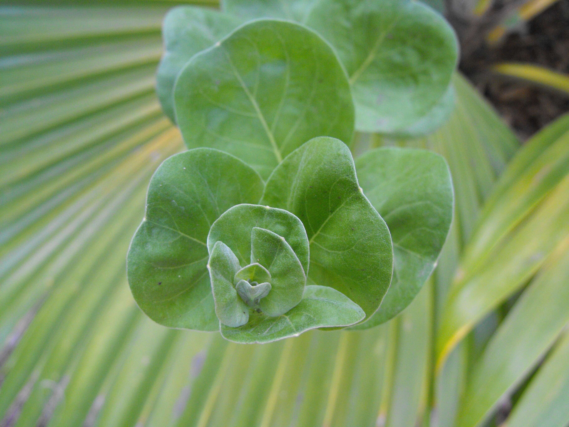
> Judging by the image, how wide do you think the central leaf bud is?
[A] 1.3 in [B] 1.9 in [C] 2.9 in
A
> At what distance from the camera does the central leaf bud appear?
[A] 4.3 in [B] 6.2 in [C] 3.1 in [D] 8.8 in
B
